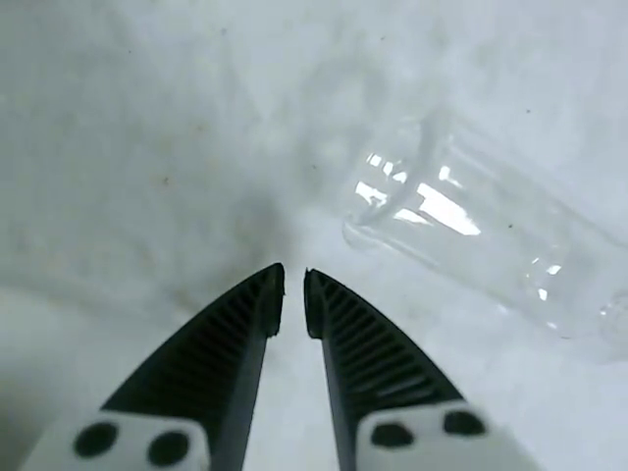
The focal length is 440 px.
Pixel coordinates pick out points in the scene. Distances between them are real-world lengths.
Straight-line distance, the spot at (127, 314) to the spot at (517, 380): 0.13 m.
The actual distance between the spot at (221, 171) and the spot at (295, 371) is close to 0.07 m.
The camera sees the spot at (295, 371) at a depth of 0.14 m.
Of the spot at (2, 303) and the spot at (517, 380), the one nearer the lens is the spot at (2, 303).
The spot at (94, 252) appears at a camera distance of 0.12 m.
